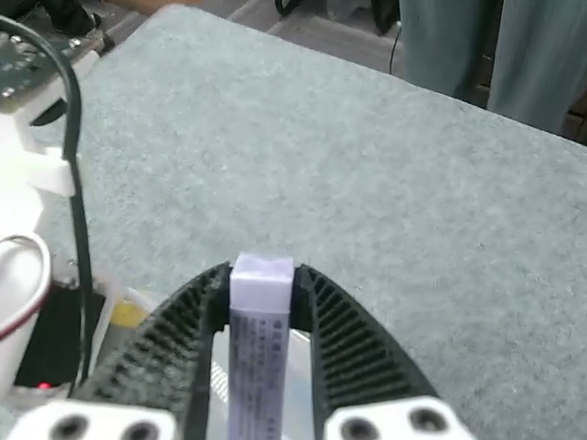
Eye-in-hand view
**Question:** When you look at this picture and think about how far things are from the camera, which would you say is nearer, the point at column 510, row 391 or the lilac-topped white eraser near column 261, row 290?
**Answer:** lilac-topped white eraser near column 261, row 290

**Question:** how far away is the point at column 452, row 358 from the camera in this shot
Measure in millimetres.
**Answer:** 324

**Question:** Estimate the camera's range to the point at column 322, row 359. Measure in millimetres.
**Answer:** 97

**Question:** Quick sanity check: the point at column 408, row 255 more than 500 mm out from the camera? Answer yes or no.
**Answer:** no

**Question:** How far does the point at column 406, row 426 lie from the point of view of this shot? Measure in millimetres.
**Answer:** 75

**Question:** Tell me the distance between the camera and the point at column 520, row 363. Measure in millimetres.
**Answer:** 315

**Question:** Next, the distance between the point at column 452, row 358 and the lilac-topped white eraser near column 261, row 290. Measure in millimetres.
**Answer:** 253

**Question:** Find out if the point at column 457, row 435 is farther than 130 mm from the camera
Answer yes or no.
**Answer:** no

